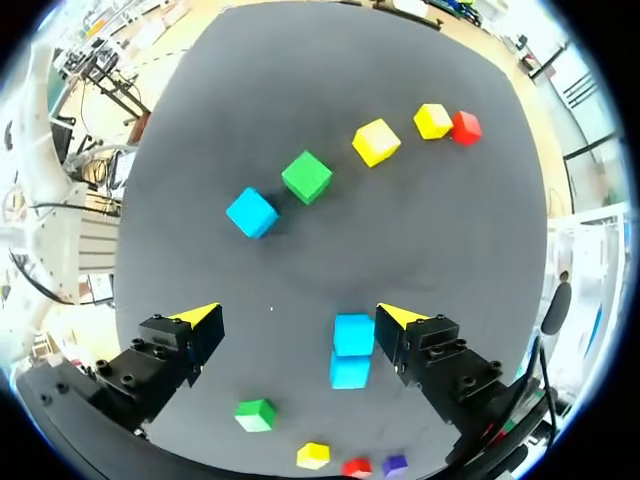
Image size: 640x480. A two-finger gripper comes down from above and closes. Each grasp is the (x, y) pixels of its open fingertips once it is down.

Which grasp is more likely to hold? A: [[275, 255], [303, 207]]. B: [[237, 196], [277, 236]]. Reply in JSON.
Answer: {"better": "B", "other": "misses"}

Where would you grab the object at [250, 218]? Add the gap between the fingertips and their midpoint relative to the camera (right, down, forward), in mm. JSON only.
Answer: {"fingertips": [[234, 238], [281, 194]], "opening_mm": 57, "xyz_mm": [-43, -15, 184]}

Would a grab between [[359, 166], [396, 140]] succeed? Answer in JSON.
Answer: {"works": true}

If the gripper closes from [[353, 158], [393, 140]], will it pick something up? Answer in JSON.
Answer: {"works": true}

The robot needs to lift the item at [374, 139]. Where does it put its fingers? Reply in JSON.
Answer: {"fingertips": [[356, 121], [391, 175]]}

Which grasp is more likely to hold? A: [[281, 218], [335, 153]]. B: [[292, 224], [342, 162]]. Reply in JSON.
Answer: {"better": "B", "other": "blocked"}

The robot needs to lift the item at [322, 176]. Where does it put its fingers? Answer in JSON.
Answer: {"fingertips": [[286, 163], [328, 202]]}

